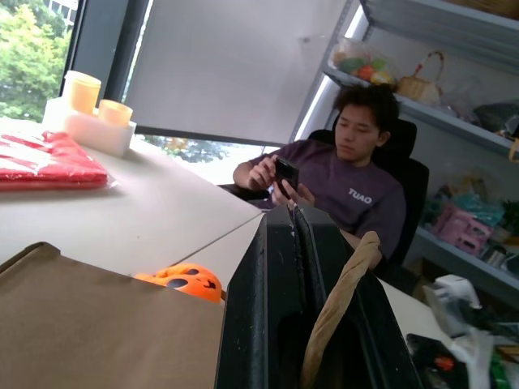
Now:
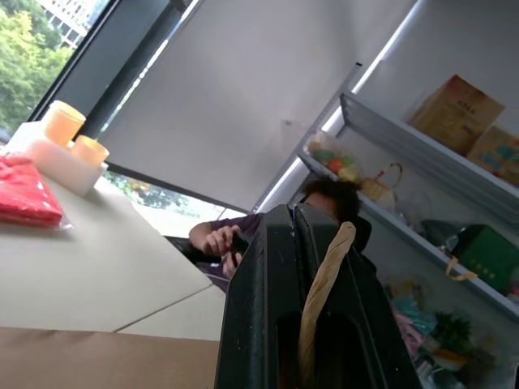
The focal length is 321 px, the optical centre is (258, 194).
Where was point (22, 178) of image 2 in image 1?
[63, 150]
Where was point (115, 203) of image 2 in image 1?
[153, 157]
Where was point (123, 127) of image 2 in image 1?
[142, 87]
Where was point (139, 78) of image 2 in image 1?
[142, 31]
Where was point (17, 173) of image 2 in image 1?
[58, 147]
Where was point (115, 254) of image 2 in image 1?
[164, 200]
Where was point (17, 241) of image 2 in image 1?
[75, 203]
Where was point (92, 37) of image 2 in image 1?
[84, 2]
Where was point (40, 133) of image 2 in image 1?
[67, 107]
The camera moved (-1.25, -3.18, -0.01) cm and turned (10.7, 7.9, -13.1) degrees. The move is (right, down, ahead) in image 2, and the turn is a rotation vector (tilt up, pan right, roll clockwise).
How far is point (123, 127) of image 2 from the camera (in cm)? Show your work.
Match in image 1: (142, 87)
Lens distortion: small
Without the rotation = (142, 87) rotated by (-10.7, -7.9, 13.1) degrees = (118, 118)
Shift in y = 118 - 127 = -9 px, too small to triangulate
Depth by eye: about 101.1 cm
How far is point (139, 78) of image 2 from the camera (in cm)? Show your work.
Match in image 1: (142, 31)
Lens distortion: small
Without the rotation = (142, 31) rotated by (-10.7, -7.9, 13.1) degrees = (134, 69)
Shift in y = 69 - 78 = -9 px, too small to triangulate
Depth by eye: about 97.6 cm
